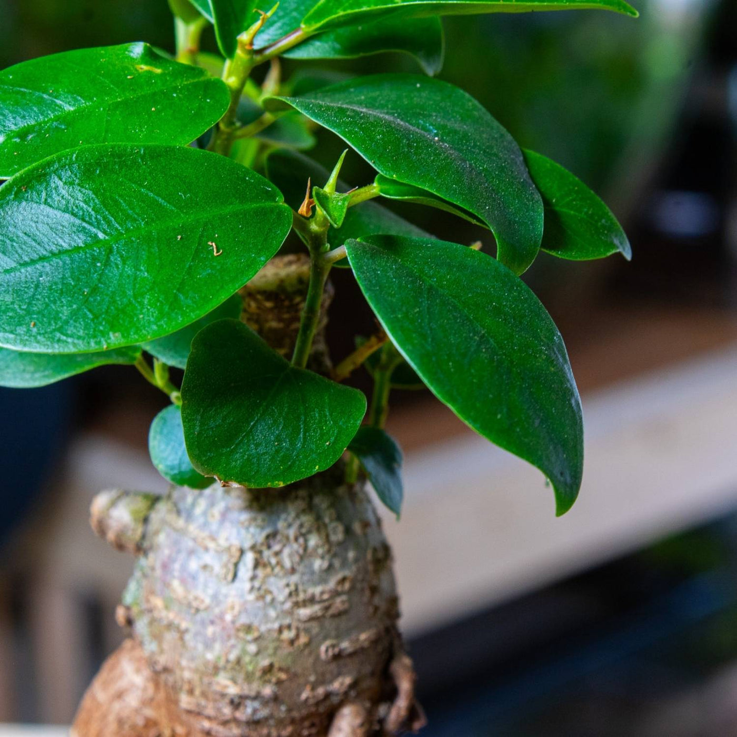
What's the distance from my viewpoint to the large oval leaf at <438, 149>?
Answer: 29.9 centimeters
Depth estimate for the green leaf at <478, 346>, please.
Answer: 28.0 centimeters
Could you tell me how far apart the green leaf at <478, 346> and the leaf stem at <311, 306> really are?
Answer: 5.4 centimeters
